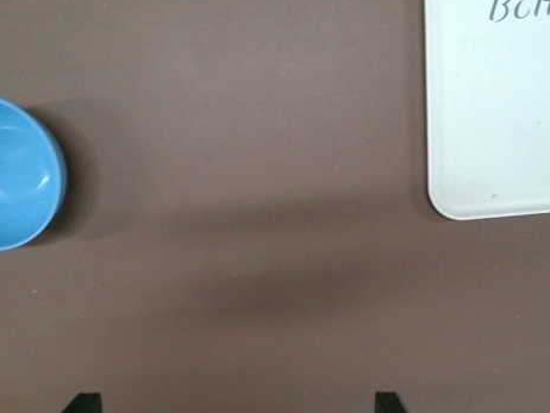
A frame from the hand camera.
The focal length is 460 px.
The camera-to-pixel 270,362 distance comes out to 480 mm.
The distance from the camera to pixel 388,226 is 457 mm.
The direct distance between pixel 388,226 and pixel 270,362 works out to 187 mm.
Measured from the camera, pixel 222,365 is 480 mm away.
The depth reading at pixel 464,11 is 425 mm.
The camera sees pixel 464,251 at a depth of 462 mm.
